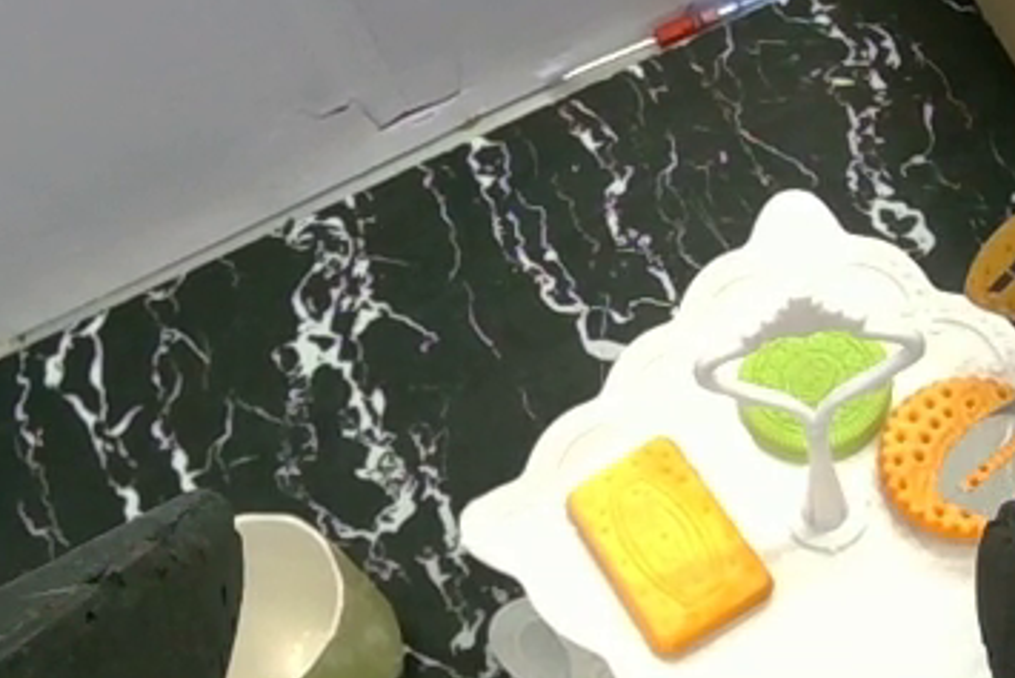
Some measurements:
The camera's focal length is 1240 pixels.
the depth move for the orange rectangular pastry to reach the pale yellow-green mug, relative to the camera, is farther
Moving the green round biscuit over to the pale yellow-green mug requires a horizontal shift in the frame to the left.
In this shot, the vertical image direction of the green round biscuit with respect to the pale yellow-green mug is up.
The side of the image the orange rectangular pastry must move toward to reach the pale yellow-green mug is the left.
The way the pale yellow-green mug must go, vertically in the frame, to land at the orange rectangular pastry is up.
